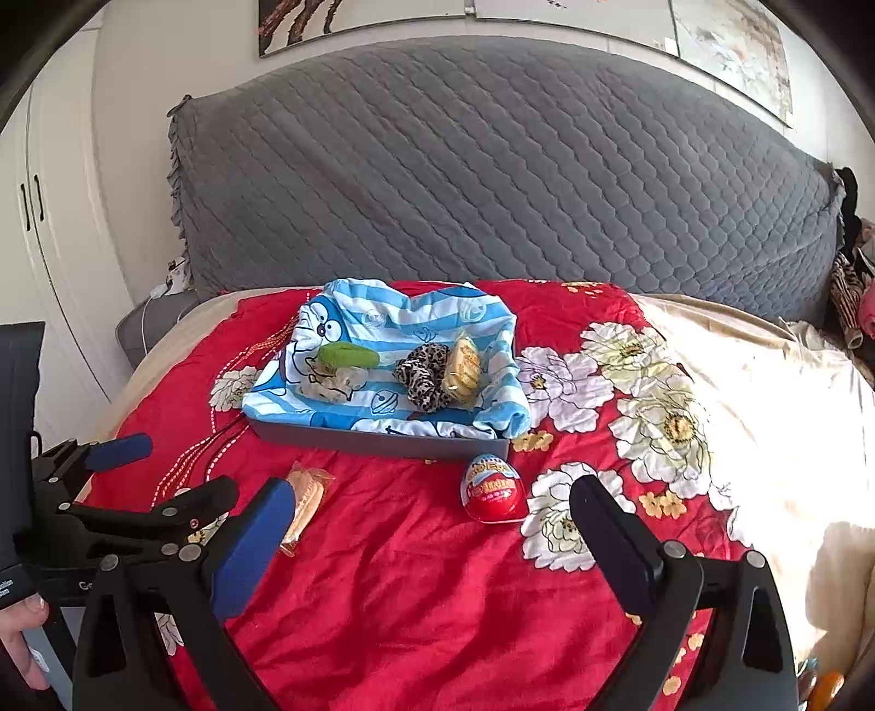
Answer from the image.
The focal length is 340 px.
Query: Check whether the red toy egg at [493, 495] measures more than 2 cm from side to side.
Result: Yes
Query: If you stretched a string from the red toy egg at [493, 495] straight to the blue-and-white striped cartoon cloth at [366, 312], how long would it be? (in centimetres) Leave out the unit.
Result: 32.7
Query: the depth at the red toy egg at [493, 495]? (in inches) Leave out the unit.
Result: 10.1
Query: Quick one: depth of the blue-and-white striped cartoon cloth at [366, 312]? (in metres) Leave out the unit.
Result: 0.476
